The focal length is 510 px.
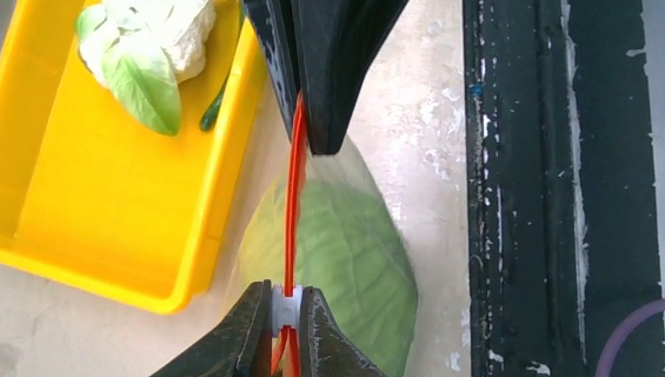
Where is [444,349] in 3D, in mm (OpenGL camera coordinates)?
(81, -117, -368)

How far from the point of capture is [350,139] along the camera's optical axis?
1.314ft

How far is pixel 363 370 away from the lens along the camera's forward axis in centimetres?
8.5

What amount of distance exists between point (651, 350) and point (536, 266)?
8.6 cm

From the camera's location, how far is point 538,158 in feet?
1.226

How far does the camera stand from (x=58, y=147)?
485 mm

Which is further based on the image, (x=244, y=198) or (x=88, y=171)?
(x=88, y=171)

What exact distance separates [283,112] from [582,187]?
0.284m

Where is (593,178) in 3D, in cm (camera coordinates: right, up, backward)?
(18.1, 0.7, -35.9)

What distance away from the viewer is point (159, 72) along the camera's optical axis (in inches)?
15.28

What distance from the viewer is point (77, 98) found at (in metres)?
0.491

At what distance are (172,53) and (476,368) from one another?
0.325m

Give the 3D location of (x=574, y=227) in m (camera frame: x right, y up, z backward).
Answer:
(0.168, -0.028, -0.356)

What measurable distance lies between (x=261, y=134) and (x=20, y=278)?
275 millimetres

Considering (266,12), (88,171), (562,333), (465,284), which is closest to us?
(266,12)

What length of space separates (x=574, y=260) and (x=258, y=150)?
0.849 ft

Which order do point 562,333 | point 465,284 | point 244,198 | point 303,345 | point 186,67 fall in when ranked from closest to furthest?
1. point 303,345
2. point 562,333
3. point 465,284
4. point 186,67
5. point 244,198

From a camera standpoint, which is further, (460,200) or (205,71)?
(205,71)

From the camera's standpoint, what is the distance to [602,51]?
1.231 feet

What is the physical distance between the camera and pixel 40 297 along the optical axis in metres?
0.461

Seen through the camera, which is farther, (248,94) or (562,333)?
(248,94)

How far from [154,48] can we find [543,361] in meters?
0.360

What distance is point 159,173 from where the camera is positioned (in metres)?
0.451
